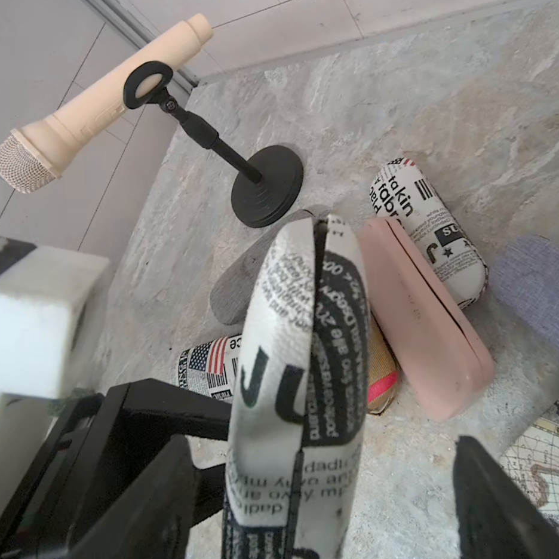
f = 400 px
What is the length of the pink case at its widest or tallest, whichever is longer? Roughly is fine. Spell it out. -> sixteen centimetres
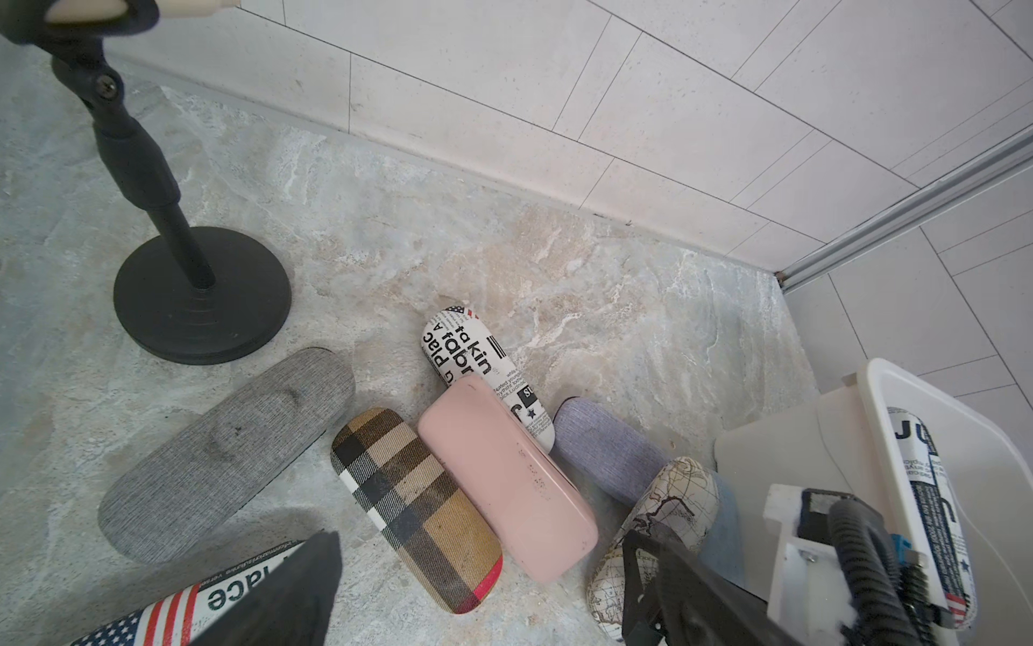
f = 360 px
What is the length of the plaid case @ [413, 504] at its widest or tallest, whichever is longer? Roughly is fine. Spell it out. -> sixteen centimetres
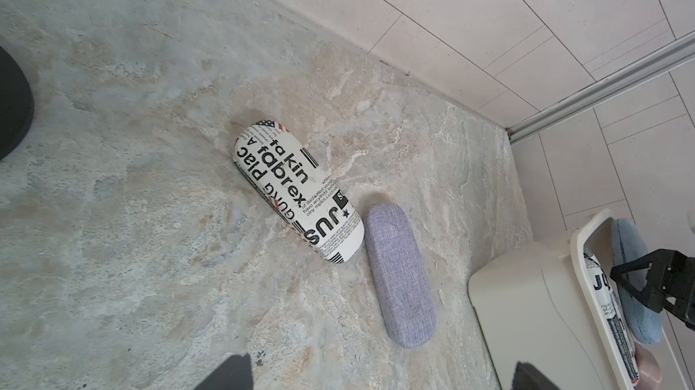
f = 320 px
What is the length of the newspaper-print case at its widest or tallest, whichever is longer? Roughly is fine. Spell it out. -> sixteen centimetres
